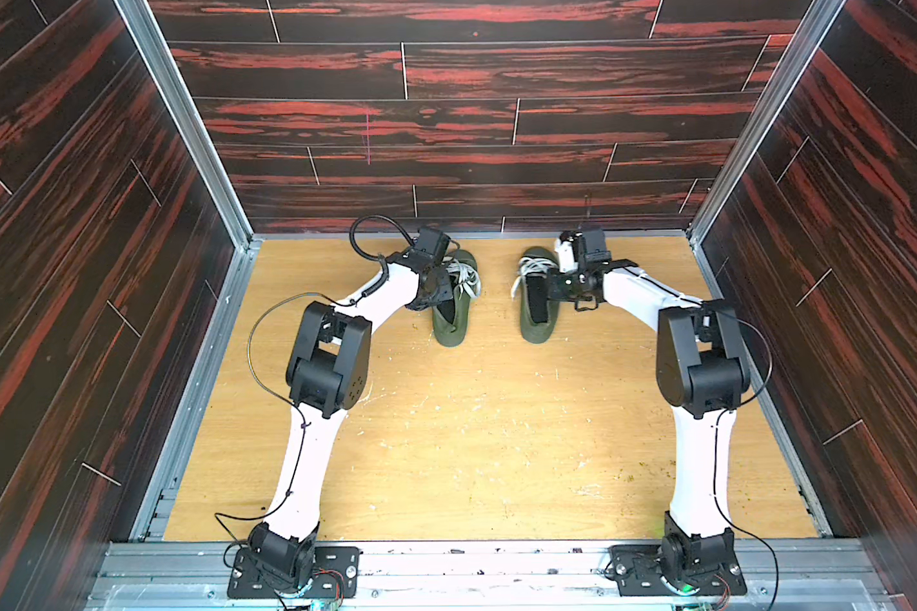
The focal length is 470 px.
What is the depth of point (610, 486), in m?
0.841
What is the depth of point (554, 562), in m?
0.778
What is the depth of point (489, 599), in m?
0.734
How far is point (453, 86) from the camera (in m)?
0.926
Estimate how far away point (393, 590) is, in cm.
73.5
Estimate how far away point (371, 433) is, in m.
0.902
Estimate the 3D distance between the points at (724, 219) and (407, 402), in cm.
87.5
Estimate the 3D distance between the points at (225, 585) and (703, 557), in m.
0.709
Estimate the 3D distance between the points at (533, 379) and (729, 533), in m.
0.410
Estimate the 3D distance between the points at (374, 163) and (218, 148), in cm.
35.0
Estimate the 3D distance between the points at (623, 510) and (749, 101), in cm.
84.3
